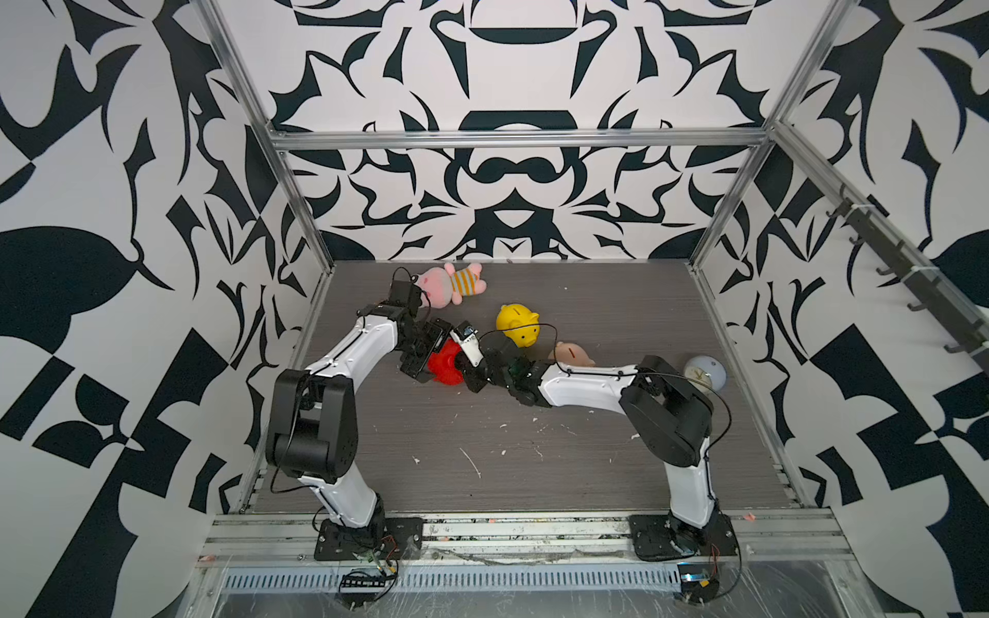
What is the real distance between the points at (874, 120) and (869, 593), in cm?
85.7
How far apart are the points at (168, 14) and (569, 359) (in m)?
1.007
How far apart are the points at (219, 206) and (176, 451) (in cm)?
47.1
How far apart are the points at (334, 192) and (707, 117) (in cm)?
97.1
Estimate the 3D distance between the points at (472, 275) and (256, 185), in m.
0.564
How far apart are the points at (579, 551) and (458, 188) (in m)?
0.894
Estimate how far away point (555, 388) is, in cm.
64.7
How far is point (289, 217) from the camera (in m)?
1.076
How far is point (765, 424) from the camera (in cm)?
95.3
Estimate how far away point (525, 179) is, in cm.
104.1
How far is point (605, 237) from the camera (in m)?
1.215
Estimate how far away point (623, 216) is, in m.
1.143
